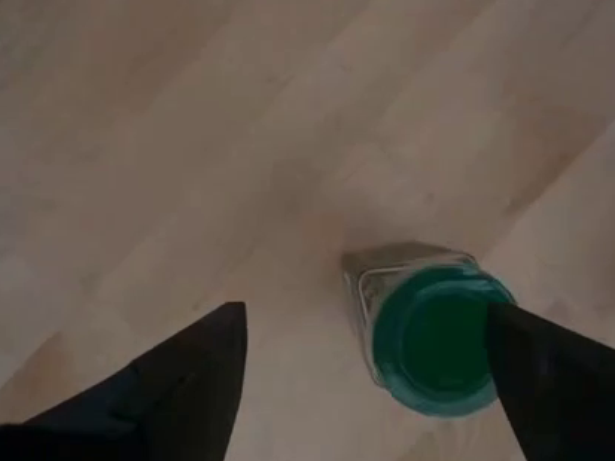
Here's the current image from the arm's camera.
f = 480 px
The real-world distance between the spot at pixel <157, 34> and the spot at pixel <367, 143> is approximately 11 centimetres.
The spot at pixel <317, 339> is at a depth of 24 centimetres.
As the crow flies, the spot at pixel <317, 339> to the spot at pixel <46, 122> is 17 centimetres.
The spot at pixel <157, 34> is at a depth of 23 centimetres.
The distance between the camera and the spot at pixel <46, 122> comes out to 23 centimetres.
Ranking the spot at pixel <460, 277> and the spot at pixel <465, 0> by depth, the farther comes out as the spot at pixel <465, 0>.
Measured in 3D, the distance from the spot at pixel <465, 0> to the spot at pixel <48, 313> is 25 centimetres.
